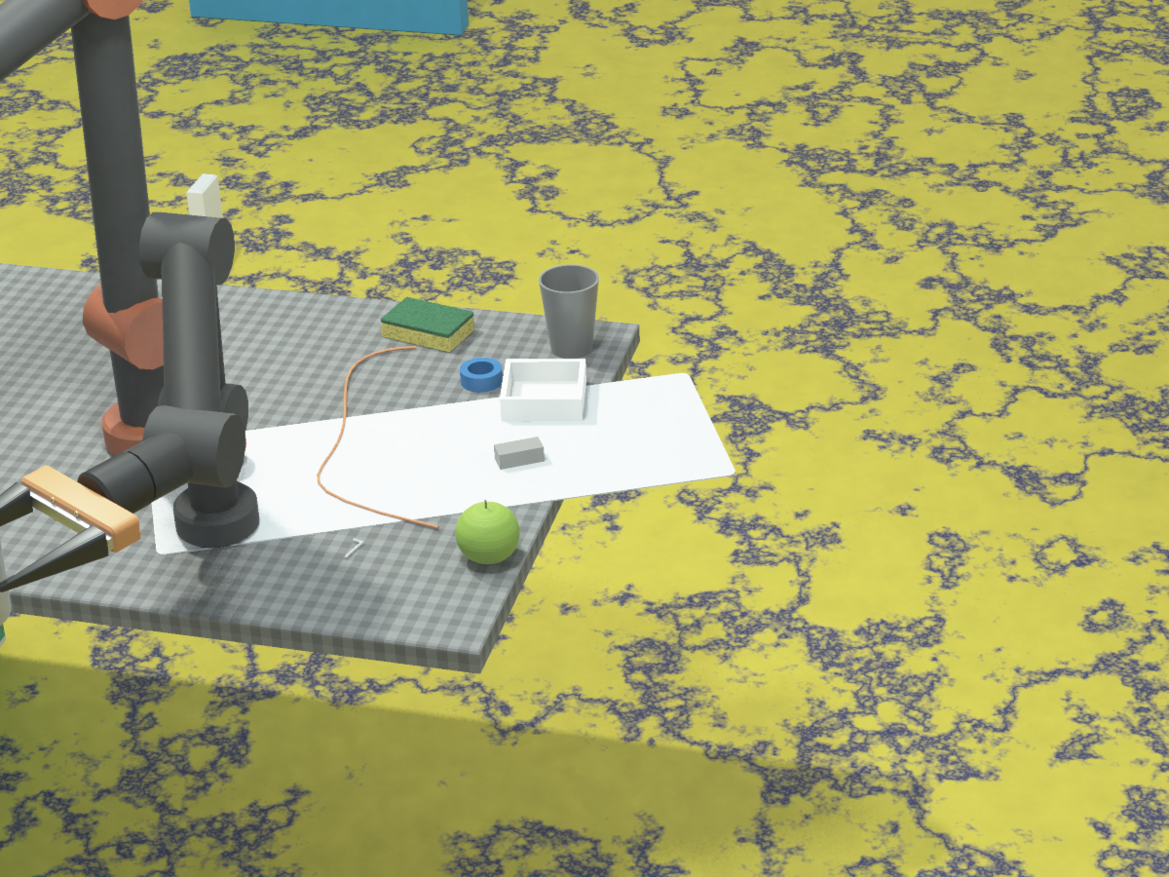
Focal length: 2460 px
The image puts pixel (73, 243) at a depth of 4.74 m.
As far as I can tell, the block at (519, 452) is 2.78 m from the camera.
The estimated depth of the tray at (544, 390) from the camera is 2.93 m.
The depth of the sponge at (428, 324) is 3.03 m.
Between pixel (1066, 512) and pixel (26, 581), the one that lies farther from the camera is pixel (1066, 512).
